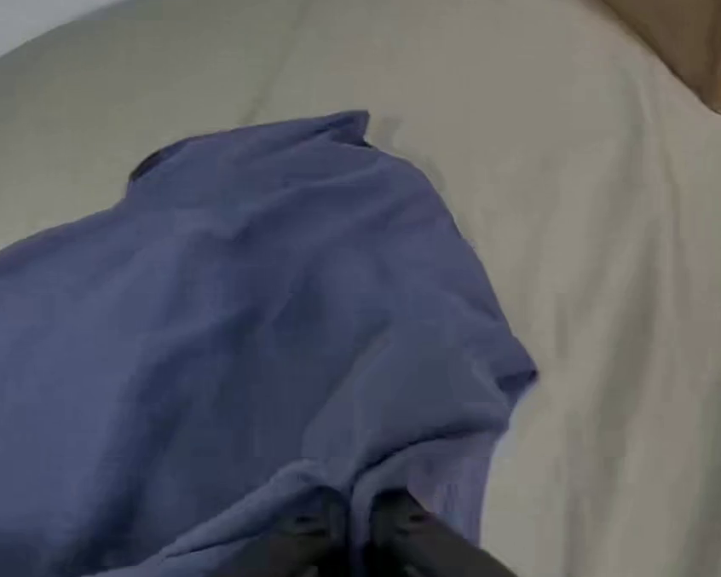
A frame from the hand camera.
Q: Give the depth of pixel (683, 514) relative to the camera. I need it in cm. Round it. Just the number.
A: 17
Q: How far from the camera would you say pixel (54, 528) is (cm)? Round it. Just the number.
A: 20
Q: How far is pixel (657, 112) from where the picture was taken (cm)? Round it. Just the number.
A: 31
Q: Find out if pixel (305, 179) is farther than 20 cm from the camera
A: yes
